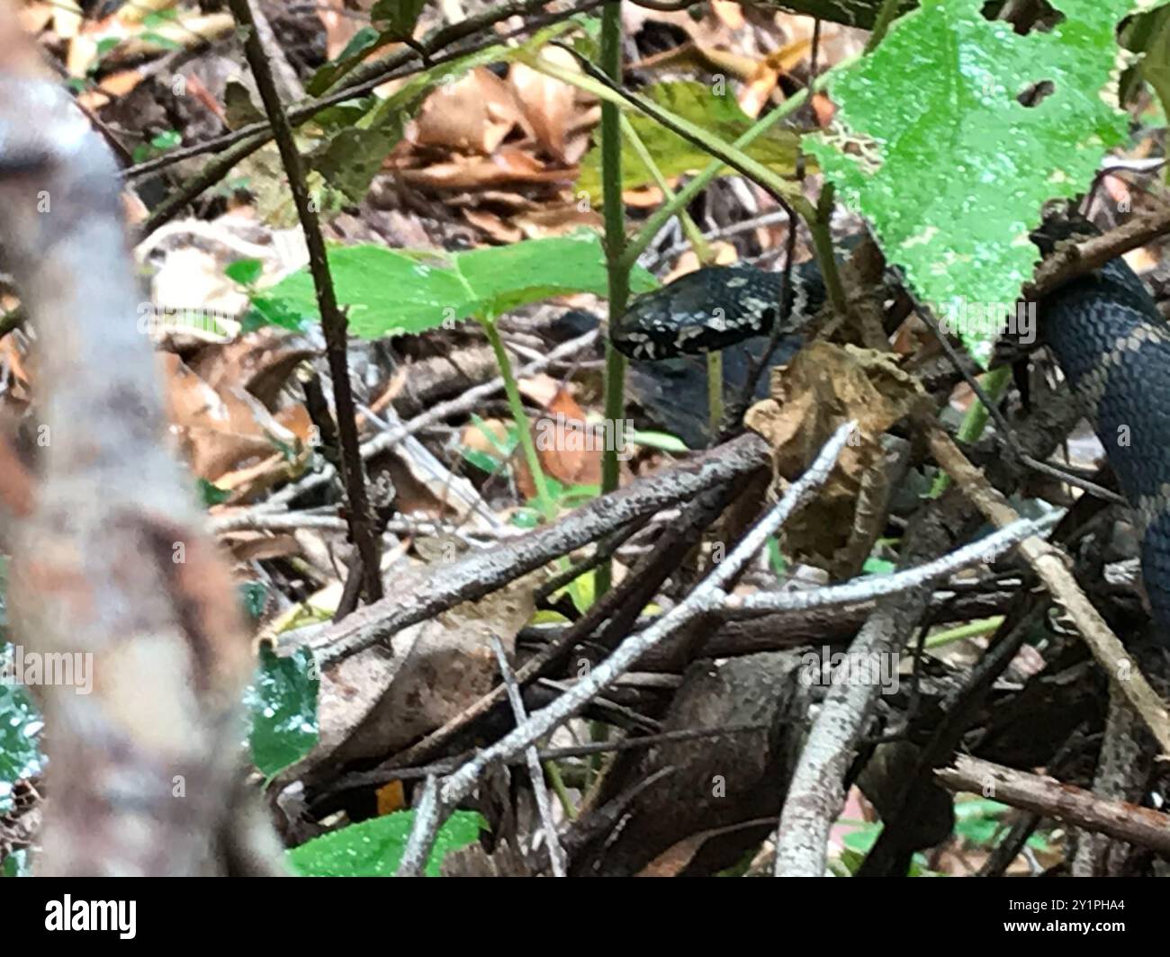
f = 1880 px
Input: In the real world, how wide is the curled dry leaf @ x=414, y=679?
Output: roughly 3.7 cm
Input: How far back from the lens is the curled dry leaf @ x=414, y=679?
Output: roughly 48.6 cm
Input: What is the Euclidean distance between the curled dry leaf @ x=414, y=679 and the green leaf @ x=445, y=282?
Output: roughly 13.8 cm
Input: Out of the plant stem @ x=717, y=167 and the thin stick @ x=656, y=630, which one is the farther away?
Output: the plant stem
Input: Estimate how far from the lens the bare twig @ x=535, y=550 is.
Output: roughly 45.6 cm
